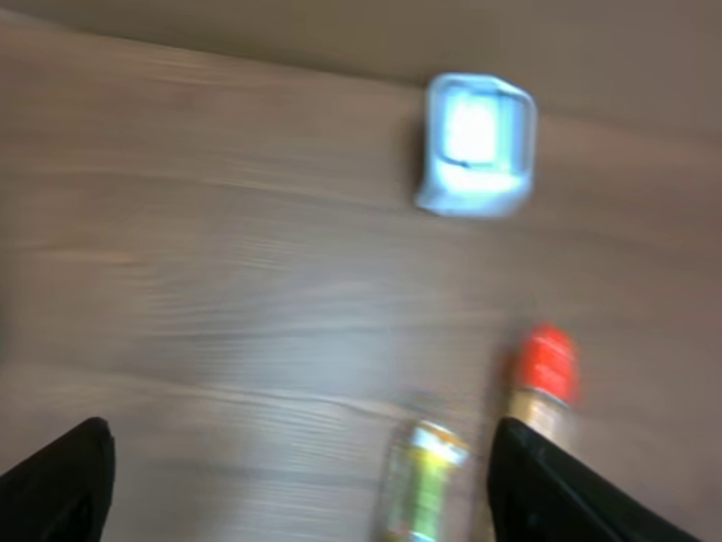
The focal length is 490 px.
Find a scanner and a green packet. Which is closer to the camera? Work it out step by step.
Scanner: pixel (476, 143), depth ≈ 49.9 cm
Green packet: pixel (420, 475), depth ≈ 42.6 cm
Comparison: 42.6 < 49.9
Closer: green packet
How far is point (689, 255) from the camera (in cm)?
58.0
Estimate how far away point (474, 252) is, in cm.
54.6
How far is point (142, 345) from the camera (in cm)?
47.5
